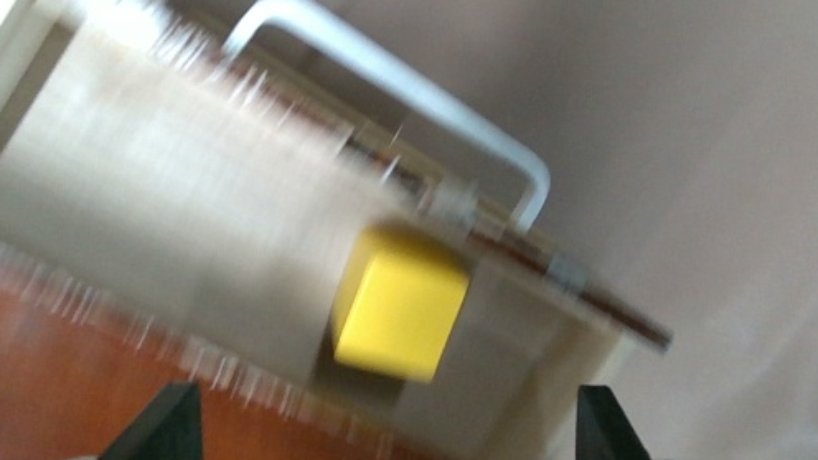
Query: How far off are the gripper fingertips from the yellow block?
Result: around 14.1 cm
